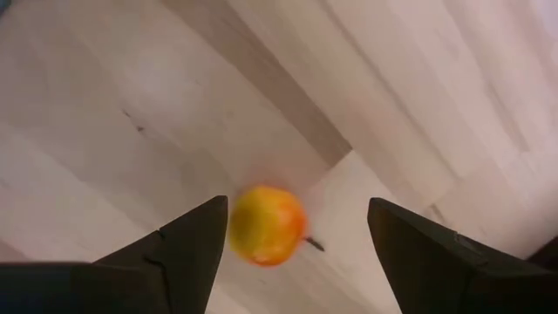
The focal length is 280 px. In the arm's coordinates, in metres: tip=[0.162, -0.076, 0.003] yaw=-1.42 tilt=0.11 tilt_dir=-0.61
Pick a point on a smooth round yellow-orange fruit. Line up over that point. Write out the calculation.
Smooth round yellow-orange fruit: pixel (268, 217)
Going straight down, the gripper lands at: (296, 188)
Offset right in the picture: about -0.013 m
Offset up in the picture: about -0.005 m
Picture right, in the arm's axes = (cos(yaw), sin(yaw)) = (cos(-1.42), sin(-1.42)) = (0.150, -0.989)
Picture up, in the arm's axes = (-sin(yaw), cos(yaw)) = (0.989, 0.150)
Move = offset right * picture right + offset up * picture up = -0.013 * (0.150, -0.989) + (-0.005) * (0.989, 0.150) = (-0.007, 0.012) m
Target = tip + move = (0.162, -0.076) + (-0.007, 0.012) = (0.155, -0.064) m
Distance to move = sqrt((-0.007)^2 + 0.012^2) = 0.014 m
Already lined up (within 0.02 m)? 0.014 < 0.02, so yes
